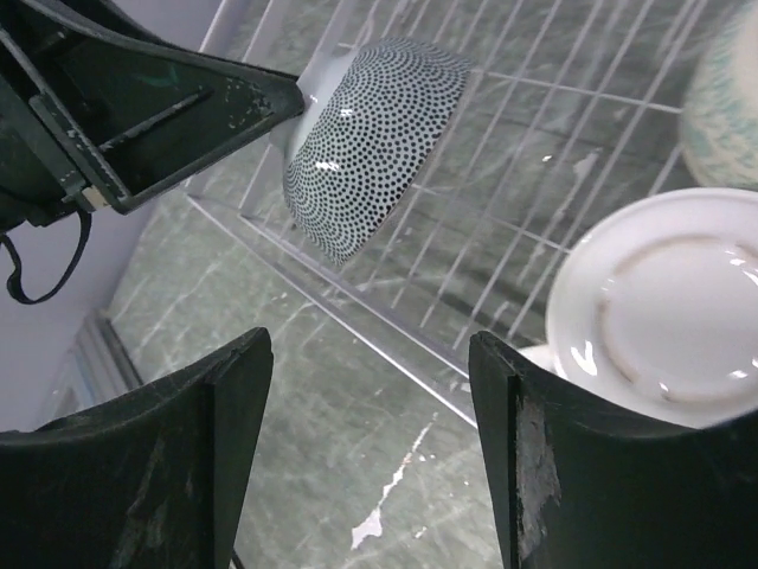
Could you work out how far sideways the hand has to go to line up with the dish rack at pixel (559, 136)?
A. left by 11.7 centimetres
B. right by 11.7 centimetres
B
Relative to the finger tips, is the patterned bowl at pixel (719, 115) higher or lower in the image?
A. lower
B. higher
B
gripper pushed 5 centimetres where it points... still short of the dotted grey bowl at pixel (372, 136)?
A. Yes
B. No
A
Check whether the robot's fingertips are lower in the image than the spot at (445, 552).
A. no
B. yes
A
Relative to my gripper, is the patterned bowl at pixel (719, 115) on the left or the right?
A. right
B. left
A
